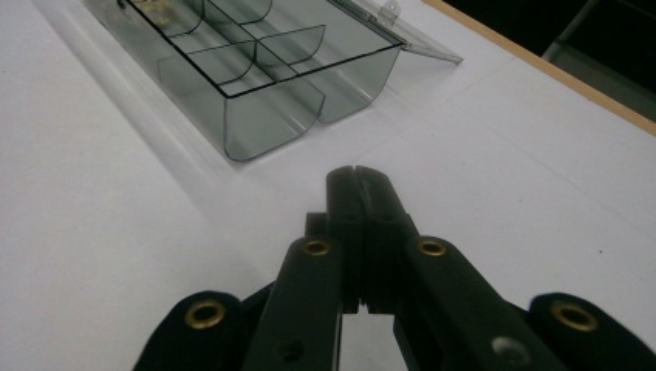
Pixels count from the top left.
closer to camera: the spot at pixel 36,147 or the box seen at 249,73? spot at pixel 36,147
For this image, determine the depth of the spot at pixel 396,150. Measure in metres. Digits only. 0.205
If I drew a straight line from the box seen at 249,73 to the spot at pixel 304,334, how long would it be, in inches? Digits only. 7.5
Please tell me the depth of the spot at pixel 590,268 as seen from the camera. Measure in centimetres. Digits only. 18.2
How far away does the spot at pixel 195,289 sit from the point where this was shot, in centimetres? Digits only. 12.7
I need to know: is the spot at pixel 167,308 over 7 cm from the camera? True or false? True
